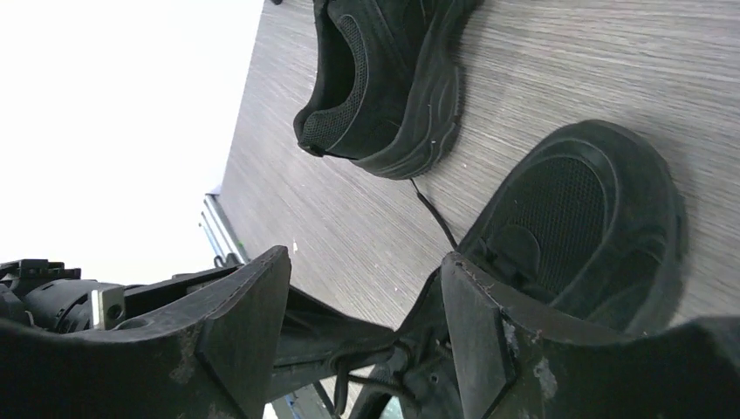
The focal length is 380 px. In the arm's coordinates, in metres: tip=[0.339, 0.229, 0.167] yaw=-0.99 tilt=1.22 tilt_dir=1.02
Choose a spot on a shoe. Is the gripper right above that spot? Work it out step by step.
Shoe: pixel (379, 117)
Spot straight below the gripper: (542, 257)
Error right in the image ≈ -0.075 m
Error up in the image ≈ 0.098 m
Image right, in the arm's axes = (cos(yaw), sin(yaw)) = (cos(-0.99), sin(-0.99)) = (0.549, -0.836)
Image up, in the arm's axes = (-sin(yaw), cos(yaw)) = (0.836, 0.549)
Move = error right · image right + error up · image up = -0.075 · (0.549, -0.836) + 0.098 · (0.836, 0.549) = (0.041, 0.117) m
New position = tip + move = (0.339, 0.229) + (0.041, 0.117) = (0.380, 0.346) m
Distance to move = √(0.041² + 0.117²) = 0.124 m
Lined up (within 0.02 m)? 0.124 ≥ 0.02, so no
